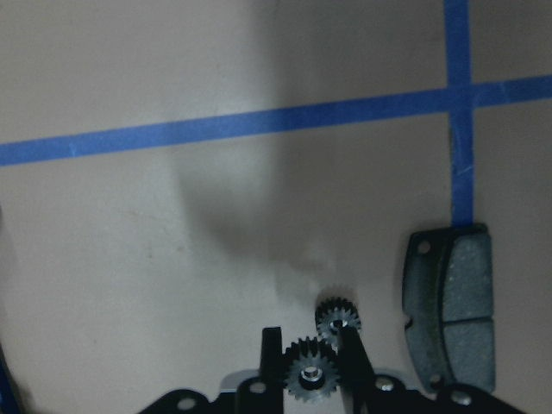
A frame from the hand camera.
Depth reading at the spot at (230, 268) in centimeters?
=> 19
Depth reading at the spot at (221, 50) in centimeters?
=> 16
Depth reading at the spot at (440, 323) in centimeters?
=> 19
